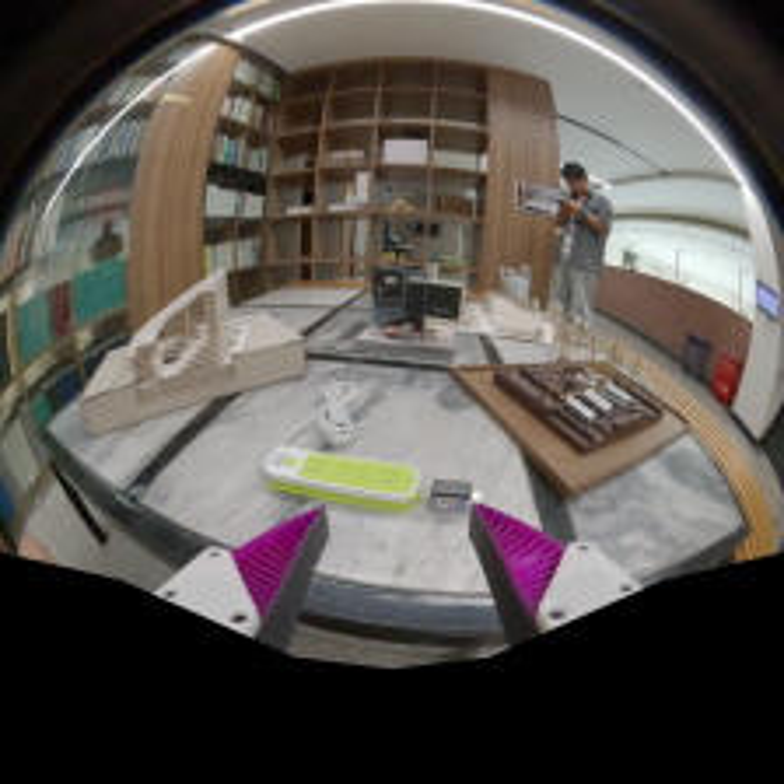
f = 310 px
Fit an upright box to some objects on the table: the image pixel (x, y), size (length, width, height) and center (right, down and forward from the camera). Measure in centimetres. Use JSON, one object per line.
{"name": "green white power strip", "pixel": [292, 470], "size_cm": [19.3, 5.7, 2.9], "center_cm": [-6.4, 11.4, 37.2]}

